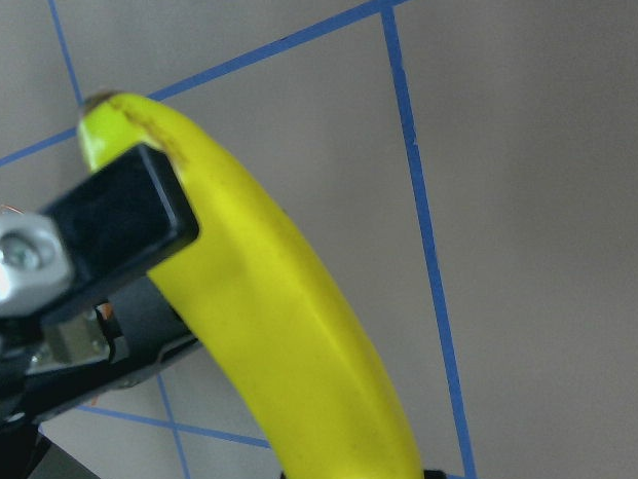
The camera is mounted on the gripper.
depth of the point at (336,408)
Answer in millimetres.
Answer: Close to 113 millimetres.
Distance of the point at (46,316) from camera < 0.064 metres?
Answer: Nope
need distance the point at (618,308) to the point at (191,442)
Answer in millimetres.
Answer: Somewhere around 530 millimetres.
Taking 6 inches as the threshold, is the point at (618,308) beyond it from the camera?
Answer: Yep
